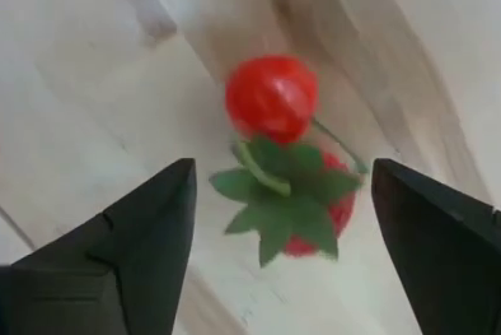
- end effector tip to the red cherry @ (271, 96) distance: 2.2 cm
